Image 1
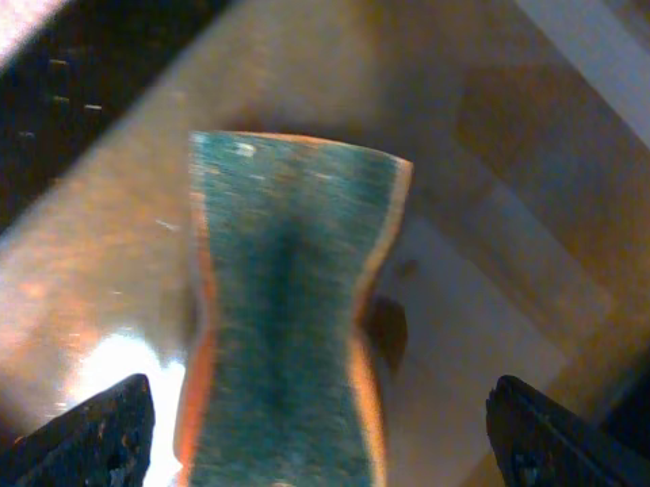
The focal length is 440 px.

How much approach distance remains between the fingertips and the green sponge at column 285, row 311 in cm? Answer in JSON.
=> {"result_cm": 1.4}
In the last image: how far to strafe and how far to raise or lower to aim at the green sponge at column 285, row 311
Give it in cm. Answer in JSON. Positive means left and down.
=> {"left_cm": 0.8, "down_cm": -1.4}
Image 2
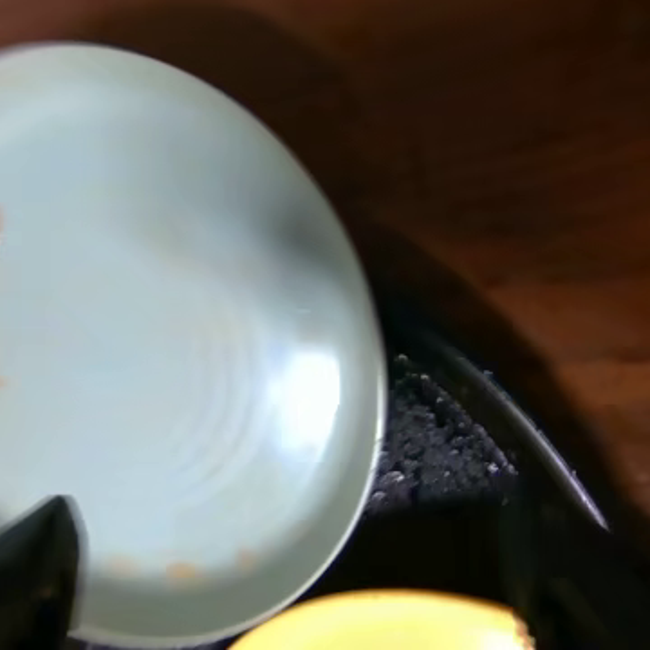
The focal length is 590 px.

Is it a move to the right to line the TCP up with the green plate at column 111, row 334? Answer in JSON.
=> {"result": false}
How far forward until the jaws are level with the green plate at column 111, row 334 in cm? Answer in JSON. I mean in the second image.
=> {"result_cm": 10.0}
